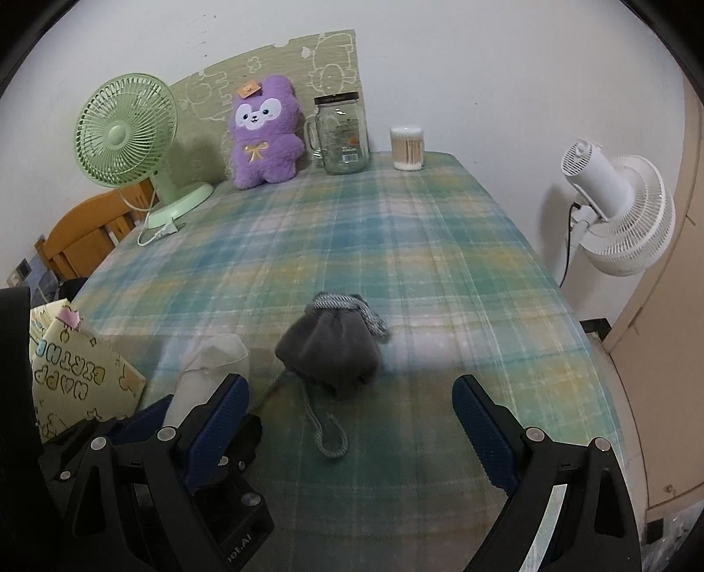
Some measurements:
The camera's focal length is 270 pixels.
Which is at less depth: the grey drawstring pouch near 330,352 or the spot at pixel 378,229? grey drawstring pouch near 330,352
Which is farther away in this picture, the spot at pixel 252,361 or the spot at pixel 355,176? spot at pixel 355,176
For this image, determine the depth of the spot at pixel 253,405. Report lengths in centimetres. 15.4
In the actual world, the spot at pixel 355,176 is how far from the grey drawstring pouch near 330,352? Report lengths in centimetres. 35.2
How far away does the spot at pixel 139,202 sit from the point where this was shot? Report lengths in centimetres. 51.5
Work out how far the spot at pixel 502,386 is from the camera's viewpoint. Report lengths in centimetres. 13.8
How far do you reckon the spot at pixel 252,361 is from the spot at pixel 375,135? Report lengths in centimetres. 48.4
